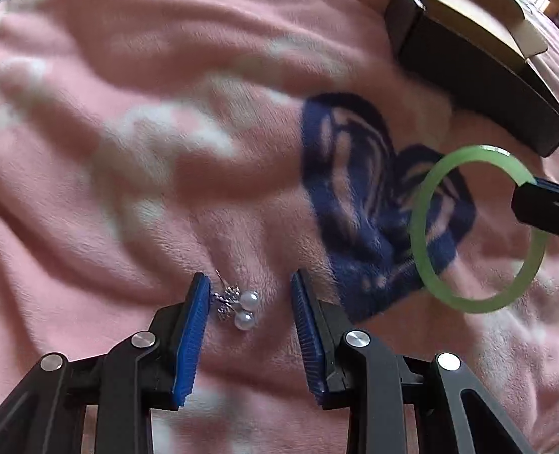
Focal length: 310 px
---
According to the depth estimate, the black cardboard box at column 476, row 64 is 0.139m from the camera.
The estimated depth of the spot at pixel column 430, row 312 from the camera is 0.127m.
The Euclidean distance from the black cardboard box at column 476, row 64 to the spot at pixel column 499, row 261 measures 0.116m.
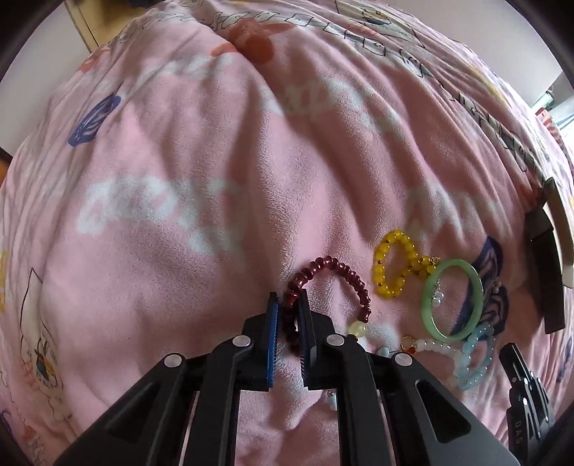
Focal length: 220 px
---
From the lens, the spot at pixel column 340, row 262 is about 0.139m away.
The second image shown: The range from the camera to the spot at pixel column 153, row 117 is 0.161m.
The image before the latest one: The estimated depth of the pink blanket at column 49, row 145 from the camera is 0.114m.
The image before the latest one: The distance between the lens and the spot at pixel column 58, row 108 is 0.116m.
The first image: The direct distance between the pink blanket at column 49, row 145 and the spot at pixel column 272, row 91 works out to 0.115m.
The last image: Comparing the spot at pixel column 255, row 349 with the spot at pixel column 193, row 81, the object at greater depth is the spot at pixel column 193, row 81.
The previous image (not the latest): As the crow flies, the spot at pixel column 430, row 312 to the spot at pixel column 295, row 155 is 0.096m.
